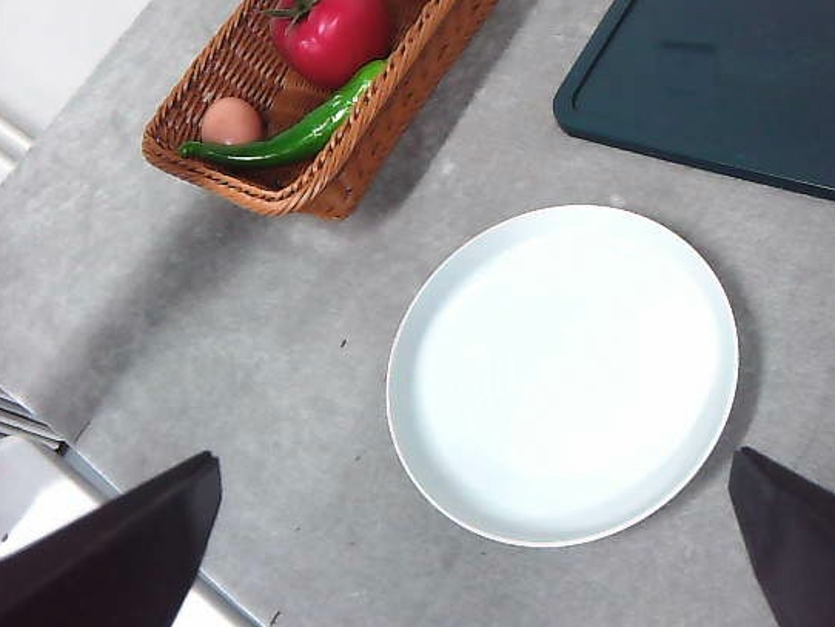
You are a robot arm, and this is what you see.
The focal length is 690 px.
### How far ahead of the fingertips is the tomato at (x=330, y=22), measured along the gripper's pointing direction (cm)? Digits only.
42.5

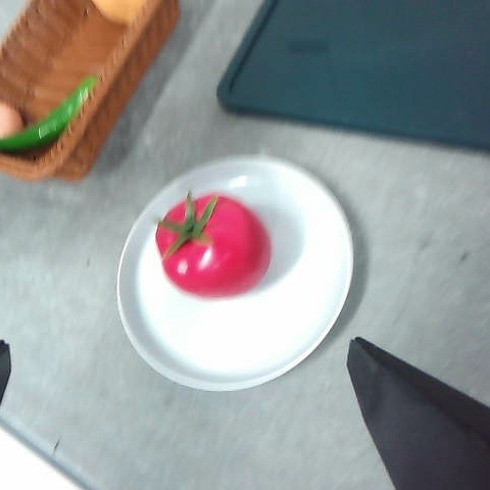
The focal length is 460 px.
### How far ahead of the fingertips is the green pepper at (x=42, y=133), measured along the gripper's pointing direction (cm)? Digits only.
39.0

